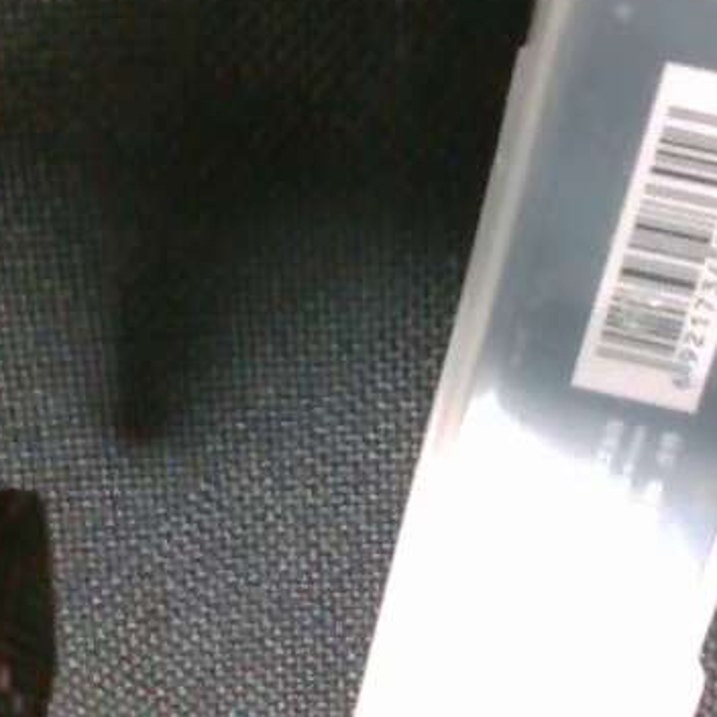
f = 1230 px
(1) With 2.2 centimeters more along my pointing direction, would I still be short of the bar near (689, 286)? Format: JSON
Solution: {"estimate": false}
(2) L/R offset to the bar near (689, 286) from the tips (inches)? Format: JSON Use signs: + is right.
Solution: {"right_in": 1.1}
